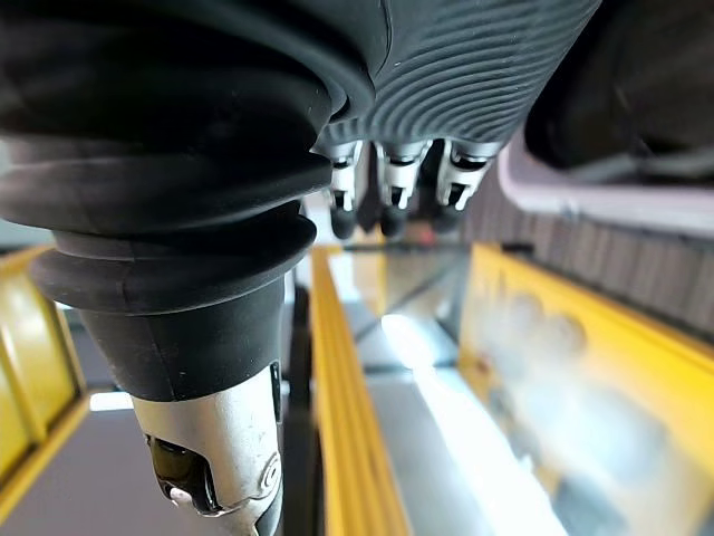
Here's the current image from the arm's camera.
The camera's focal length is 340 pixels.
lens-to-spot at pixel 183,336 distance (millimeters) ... 67
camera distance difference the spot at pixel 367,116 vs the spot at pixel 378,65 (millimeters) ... 25
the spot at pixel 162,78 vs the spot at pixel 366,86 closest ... spot at pixel 162,78
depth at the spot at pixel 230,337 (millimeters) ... 72
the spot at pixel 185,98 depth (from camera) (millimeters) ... 48
